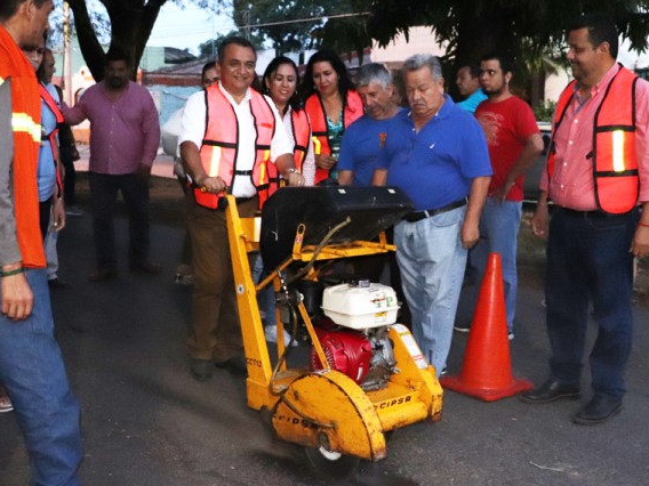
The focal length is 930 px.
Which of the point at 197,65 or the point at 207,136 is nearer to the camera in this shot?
the point at 207,136

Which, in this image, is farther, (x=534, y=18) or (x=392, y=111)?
(x=534, y=18)

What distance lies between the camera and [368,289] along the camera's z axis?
4.42m

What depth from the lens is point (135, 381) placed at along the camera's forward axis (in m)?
5.77

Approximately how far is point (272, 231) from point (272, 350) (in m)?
2.02

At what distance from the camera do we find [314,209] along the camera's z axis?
4.27 m

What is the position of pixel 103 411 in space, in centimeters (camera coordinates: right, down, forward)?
(-123, 94, 521)

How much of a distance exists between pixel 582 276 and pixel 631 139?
2.71 feet

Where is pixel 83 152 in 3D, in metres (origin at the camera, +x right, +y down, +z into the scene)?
(-9.36, -3.54, 36.27)

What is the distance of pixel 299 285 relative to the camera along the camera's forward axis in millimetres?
4549

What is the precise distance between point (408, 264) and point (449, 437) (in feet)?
3.53

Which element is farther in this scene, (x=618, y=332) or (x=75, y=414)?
(x=618, y=332)

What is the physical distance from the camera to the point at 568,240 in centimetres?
511

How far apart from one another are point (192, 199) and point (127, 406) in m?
1.45

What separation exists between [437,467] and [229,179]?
2235 mm

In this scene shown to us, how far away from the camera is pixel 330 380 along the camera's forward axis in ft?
13.5

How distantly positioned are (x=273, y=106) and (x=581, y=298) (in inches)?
88.5

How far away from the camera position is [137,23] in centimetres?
1426

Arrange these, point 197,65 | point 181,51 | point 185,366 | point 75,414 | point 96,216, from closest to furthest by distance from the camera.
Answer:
1. point 75,414
2. point 185,366
3. point 96,216
4. point 197,65
5. point 181,51

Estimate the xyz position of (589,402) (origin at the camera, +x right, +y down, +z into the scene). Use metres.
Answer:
(1.46, 0.88, 5.16)

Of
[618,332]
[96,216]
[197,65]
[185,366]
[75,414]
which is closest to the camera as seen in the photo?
[75,414]

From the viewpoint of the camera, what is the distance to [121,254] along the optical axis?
1016 centimetres

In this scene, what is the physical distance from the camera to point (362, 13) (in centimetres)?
1034
